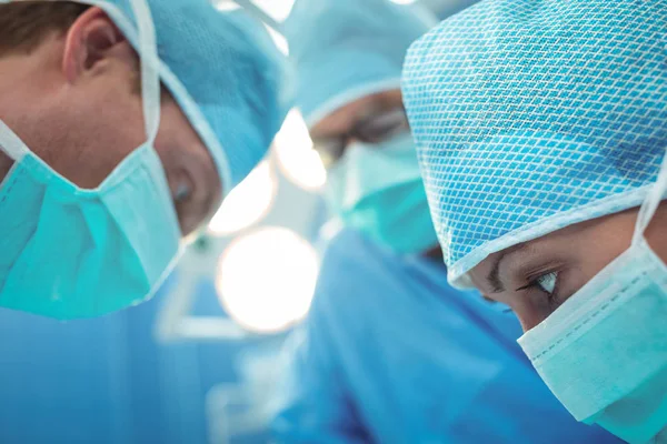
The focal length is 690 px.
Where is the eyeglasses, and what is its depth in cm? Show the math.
Position in the image: (362, 134)
Opposite edges: (317, 152), (407, 115)
Apparent size = √((407 - 317)² + (152 - 115)²) = 97 px
Physical size ≈ 11.3 cm
Depth = focal length × physical size / apparent size = 690 × 11.3 / 97 = 80.4 cm
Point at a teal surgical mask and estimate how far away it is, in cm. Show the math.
Position in the image: (384, 194)
Opposite edges: (349, 147), (422, 251)
Apparent size = √((422 - 349)² + (251 - 147)²) = 127 px
Physical size ≈ 14.2 cm
Depth = focal length × physical size / apparent size = 690 × 14.2 / 127 = 77.1 cm
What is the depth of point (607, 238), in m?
0.462
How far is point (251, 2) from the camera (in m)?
0.650
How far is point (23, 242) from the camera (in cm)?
56.7
